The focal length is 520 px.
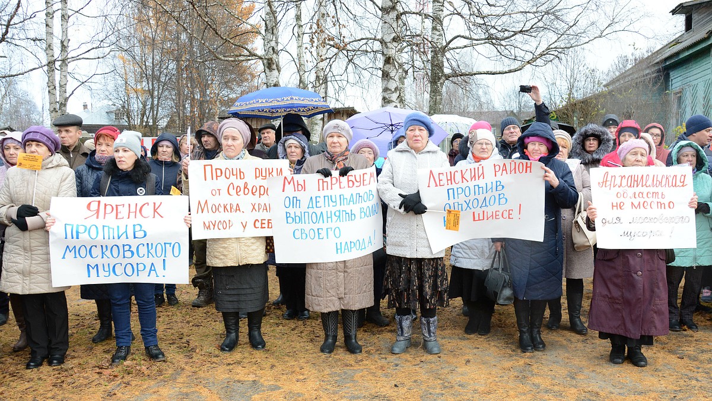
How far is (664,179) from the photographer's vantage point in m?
4.51

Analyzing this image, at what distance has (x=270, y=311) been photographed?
6.28m

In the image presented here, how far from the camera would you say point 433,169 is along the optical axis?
4547mm

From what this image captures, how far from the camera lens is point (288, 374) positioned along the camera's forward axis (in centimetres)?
429

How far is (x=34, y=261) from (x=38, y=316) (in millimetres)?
518

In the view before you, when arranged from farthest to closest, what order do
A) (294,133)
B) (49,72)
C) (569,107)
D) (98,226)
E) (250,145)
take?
(569,107), (49,72), (294,133), (250,145), (98,226)

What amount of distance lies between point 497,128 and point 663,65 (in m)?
41.2

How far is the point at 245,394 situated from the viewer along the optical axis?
154 inches

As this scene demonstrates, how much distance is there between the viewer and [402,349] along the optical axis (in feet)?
15.6

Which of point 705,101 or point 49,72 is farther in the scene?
point 705,101

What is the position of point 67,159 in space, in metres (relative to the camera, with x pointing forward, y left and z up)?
(5.68, 3.15, 0.45)

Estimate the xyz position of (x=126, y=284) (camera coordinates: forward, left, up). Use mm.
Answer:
(4500, 1992, -730)

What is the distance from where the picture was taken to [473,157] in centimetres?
518

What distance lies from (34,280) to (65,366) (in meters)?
0.79

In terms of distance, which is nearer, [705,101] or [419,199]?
[419,199]

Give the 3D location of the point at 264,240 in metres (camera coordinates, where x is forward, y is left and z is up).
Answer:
(4.79, 0.85, -0.37)

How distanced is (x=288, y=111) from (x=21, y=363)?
5.96 m

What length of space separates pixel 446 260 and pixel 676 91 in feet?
60.6

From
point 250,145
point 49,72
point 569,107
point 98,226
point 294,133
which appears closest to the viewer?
point 98,226

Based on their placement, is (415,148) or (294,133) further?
(294,133)

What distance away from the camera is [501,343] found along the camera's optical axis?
501cm

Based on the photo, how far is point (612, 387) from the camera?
3.94 metres

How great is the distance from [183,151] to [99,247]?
4412 millimetres
